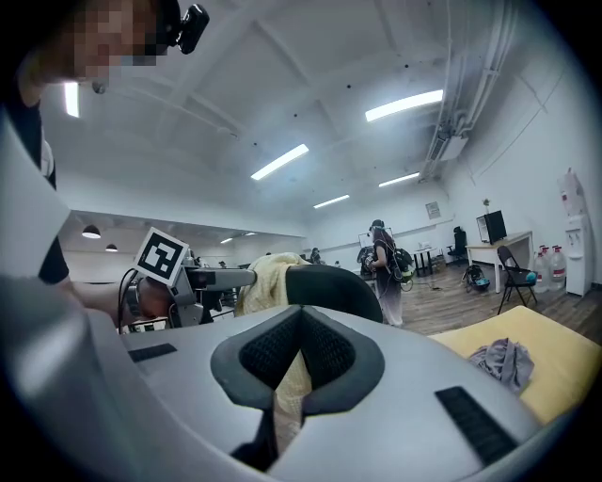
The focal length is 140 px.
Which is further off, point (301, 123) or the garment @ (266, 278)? Point (301, 123)
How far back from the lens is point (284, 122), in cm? 248.6 centimeters
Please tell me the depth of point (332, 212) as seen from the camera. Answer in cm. 606.9 centimeters
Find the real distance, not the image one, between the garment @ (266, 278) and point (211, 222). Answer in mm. 3965 millimeters
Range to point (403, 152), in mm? 3354 millimeters
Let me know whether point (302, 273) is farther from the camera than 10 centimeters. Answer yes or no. Yes
